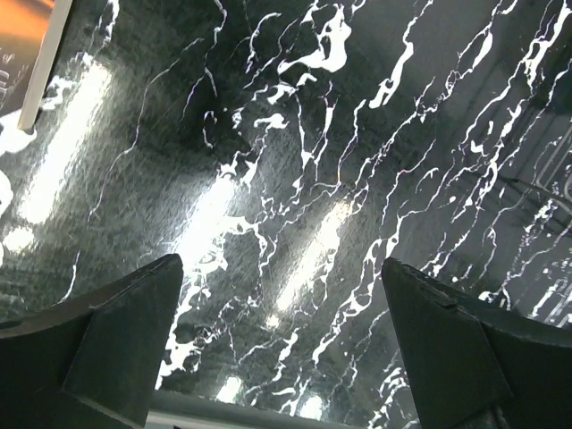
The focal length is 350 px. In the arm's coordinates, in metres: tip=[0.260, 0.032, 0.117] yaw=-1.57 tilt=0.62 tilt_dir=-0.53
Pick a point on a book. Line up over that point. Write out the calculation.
Book: pixel (32, 24)
Spot straight below the gripper: (231, 196)
Gap right in the image ≈ -0.095 m
Gap up in the image ≈ 0.098 m
Image right, in the arm's axes = (cos(yaw), sin(yaw)) = (cos(-1.57), sin(-1.57)) = (0.001, -1.000)
Image up, in the arm's axes = (-sin(yaw), cos(yaw)) = (1.000, 0.001)
Move = gap right × image right + gap up × image up = -0.095 × (0.001, -1.000) + 0.098 × (1.000, 0.001) = (0.098, 0.095) m
New position = tip + move = (0.260, 0.032) + (0.098, 0.095) = (0.358, 0.127) m
Distance to move = √(0.098² + 0.095²) = 0.136 m
Lined up to begin with (within 0.02 m)? 0.136 ≥ 0.02, so no
